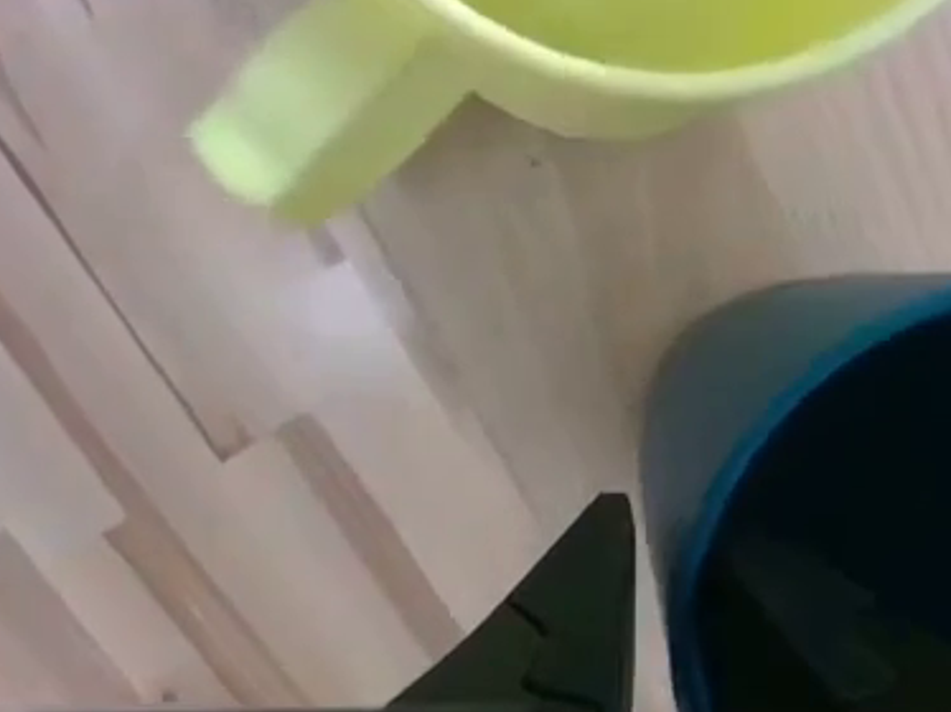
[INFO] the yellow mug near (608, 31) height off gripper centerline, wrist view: up: 65 mm
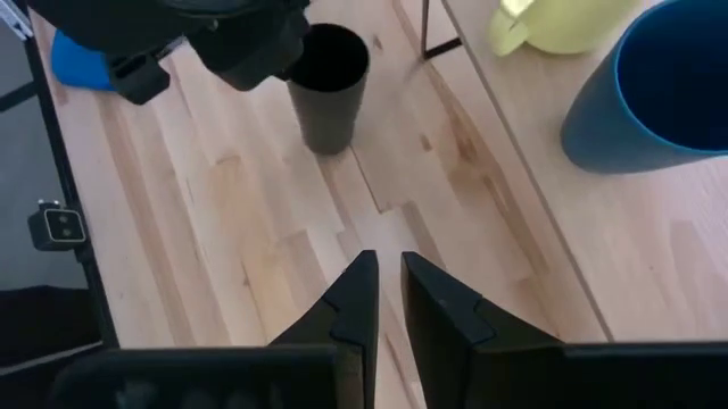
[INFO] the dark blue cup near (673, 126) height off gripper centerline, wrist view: up: 20 mm
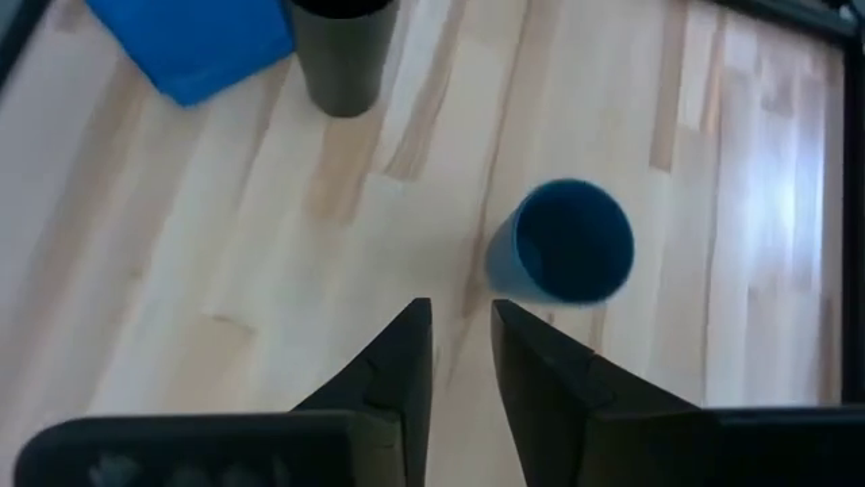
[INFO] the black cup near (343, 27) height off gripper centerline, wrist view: up: 81 mm
